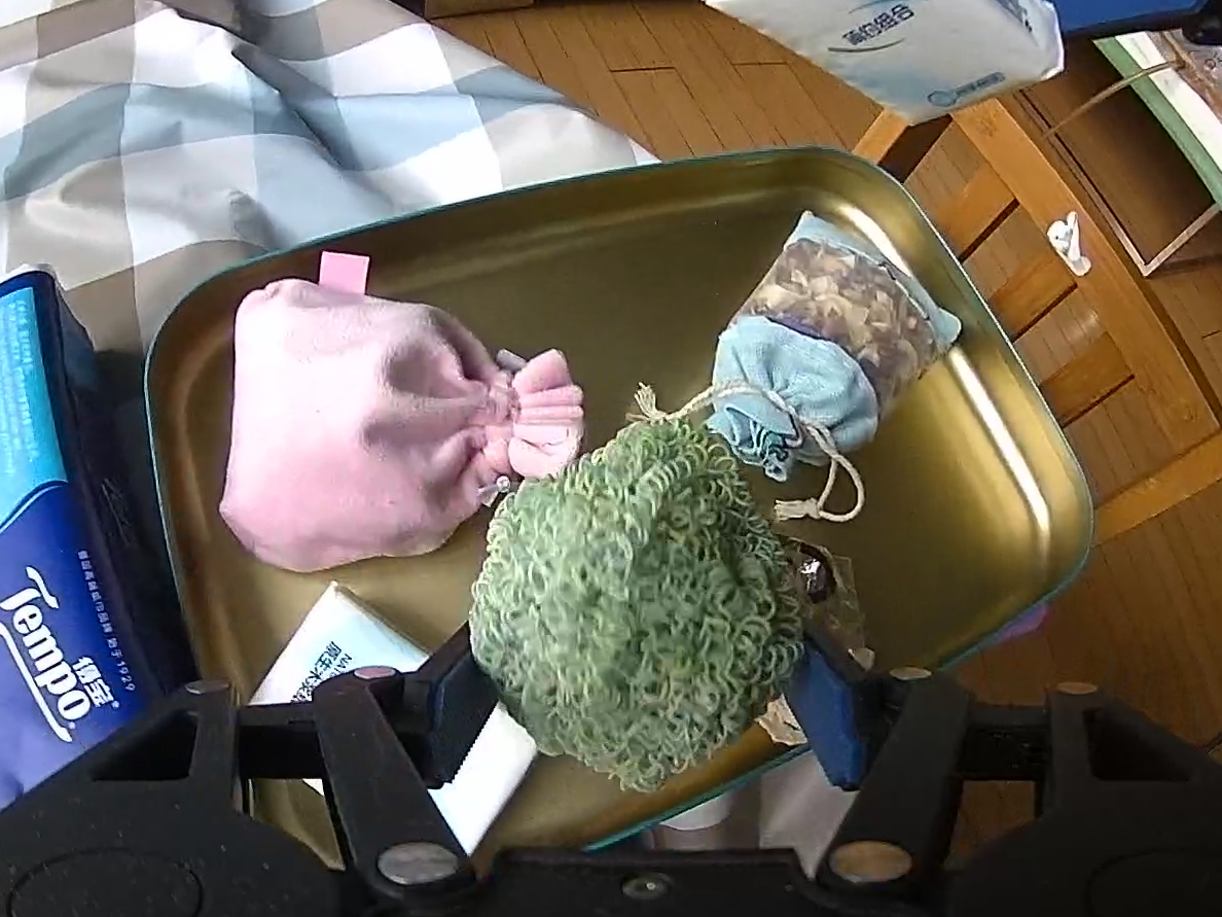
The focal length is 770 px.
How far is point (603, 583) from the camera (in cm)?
11.3
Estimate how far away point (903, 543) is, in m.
0.281
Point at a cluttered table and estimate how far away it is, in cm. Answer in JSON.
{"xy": [1187, 96], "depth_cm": 86.1}
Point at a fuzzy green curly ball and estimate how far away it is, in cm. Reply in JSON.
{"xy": [643, 591], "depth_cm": 11.3}
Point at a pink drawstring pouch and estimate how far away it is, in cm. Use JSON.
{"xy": [355, 436], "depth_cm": 19.5}
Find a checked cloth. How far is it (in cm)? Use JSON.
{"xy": [76, 96], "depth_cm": 26.9}
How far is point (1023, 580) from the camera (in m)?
0.271
